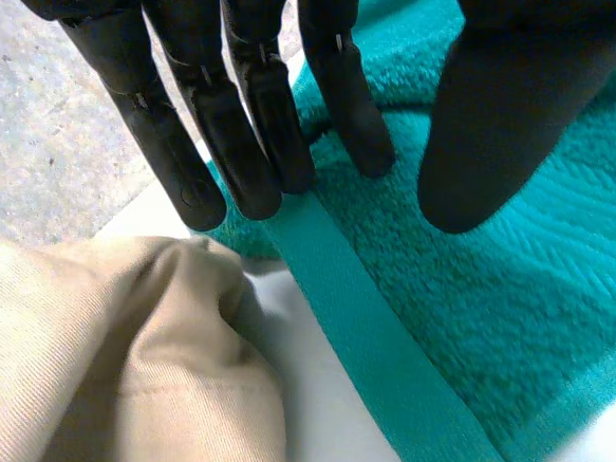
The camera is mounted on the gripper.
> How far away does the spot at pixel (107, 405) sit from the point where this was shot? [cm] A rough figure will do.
The depth is 12 cm.
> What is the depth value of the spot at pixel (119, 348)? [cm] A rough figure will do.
I'd say 12 cm.
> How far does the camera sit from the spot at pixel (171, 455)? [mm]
It's 112 mm away.
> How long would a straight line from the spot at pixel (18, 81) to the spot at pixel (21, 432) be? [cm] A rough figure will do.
About 53 cm apart.
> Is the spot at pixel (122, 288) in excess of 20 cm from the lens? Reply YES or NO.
NO
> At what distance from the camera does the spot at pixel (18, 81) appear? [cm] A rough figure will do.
Around 49 cm.
